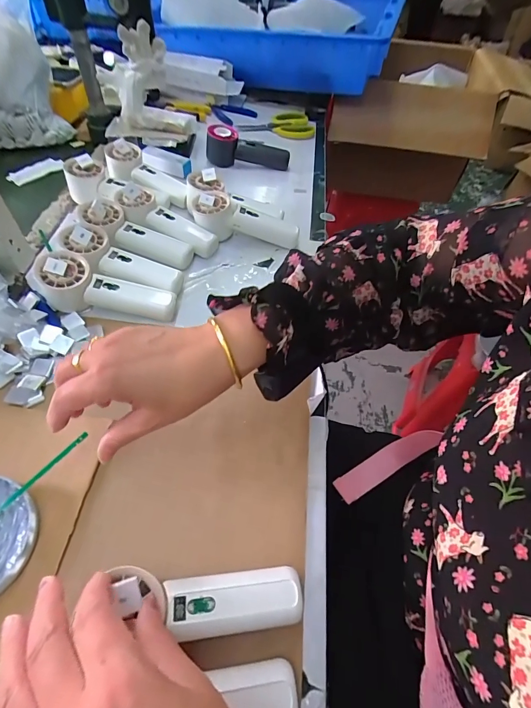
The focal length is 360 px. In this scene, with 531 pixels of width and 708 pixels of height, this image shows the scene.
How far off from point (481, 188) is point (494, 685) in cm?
258.7

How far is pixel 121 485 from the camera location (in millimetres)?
328

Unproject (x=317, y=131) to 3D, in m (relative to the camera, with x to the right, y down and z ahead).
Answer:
(0.115, -0.496, 0.801)

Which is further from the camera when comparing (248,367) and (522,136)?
(522,136)

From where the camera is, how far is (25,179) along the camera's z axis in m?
0.630

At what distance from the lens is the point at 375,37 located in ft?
2.342

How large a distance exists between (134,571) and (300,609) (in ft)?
0.410

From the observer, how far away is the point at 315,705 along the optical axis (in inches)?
10.26

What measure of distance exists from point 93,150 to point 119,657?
0.835 m

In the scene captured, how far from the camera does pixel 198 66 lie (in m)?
0.843

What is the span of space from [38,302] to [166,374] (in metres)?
0.273

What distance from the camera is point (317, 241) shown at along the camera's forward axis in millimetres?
578

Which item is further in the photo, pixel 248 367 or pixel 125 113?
pixel 125 113

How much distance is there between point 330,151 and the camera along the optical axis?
2.997ft

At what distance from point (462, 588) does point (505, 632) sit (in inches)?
1.09

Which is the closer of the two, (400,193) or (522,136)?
(400,193)

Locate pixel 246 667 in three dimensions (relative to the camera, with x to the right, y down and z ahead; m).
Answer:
(-0.013, 0.219, 0.252)

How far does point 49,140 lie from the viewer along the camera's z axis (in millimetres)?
699

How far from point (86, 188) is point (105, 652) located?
1.950 feet

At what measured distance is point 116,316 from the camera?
455mm

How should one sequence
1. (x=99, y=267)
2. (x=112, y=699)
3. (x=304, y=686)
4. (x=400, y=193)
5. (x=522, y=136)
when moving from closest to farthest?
(x=112, y=699) → (x=304, y=686) → (x=99, y=267) → (x=400, y=193) → (x=522, y=136)

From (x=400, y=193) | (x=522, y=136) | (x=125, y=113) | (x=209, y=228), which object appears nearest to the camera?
(x=209, y=228)

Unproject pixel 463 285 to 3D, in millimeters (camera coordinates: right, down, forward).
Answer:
(160, -56, 290)
